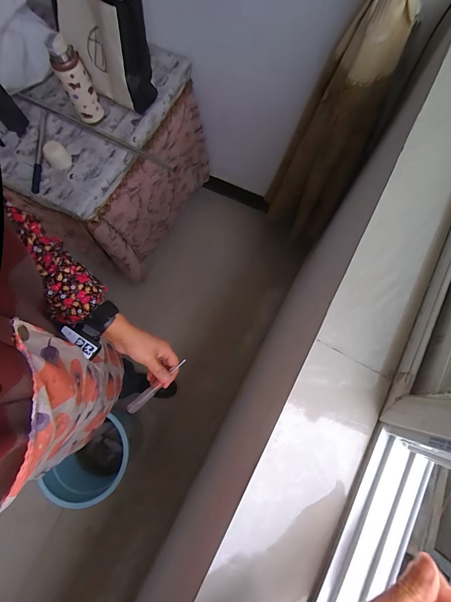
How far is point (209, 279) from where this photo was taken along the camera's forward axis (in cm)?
175.7

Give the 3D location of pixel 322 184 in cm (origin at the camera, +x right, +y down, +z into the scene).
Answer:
(37.6, -45.0, 112.5)

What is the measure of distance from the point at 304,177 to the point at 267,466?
1124mm

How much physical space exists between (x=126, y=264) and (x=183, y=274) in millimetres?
597

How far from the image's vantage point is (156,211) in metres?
1.253

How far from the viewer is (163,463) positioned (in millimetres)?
1403

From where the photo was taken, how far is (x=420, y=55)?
2.275ft

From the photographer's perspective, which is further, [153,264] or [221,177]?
[153,264]

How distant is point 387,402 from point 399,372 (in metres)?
0.037

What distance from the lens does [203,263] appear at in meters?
1.762

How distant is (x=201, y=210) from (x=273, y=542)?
1.633m

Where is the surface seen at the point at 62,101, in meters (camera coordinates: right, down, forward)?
(-0.534, -0.654, 0.956)

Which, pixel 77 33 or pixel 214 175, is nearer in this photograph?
pixel 77 33

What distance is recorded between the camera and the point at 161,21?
0.955 meters

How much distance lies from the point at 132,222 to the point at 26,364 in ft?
3.156

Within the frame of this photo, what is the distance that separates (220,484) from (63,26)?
5.850 ft

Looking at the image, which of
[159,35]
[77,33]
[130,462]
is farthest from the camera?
[130,462]

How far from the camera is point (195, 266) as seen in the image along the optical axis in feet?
5.807

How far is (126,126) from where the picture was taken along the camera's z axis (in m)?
0.943

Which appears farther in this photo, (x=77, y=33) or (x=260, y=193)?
(x=260, y=193)

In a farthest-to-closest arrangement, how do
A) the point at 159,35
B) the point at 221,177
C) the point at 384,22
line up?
1. the point at 221,177
2. the point at 159,35
3. the point at 384,22

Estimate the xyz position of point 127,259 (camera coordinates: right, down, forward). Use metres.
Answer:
(-0.401, -0.168, 1.188)

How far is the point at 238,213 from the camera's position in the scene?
5.402 ft
